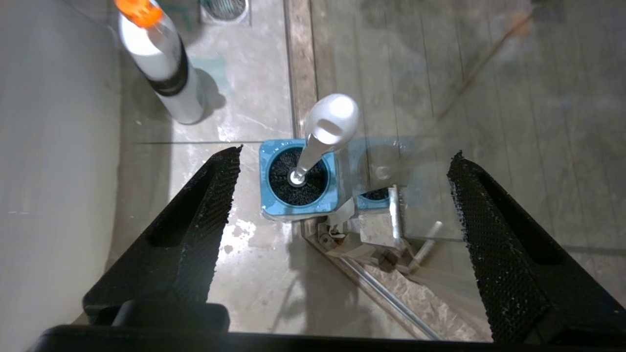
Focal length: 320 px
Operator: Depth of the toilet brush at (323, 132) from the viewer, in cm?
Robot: 15.5
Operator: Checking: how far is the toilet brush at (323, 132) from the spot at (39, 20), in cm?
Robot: 39.6
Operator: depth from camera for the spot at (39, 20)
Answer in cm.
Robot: 34.7
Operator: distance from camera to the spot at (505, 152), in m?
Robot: 0.675
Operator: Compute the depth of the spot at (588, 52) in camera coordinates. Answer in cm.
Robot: 73.7
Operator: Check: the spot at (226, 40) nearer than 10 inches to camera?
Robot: No
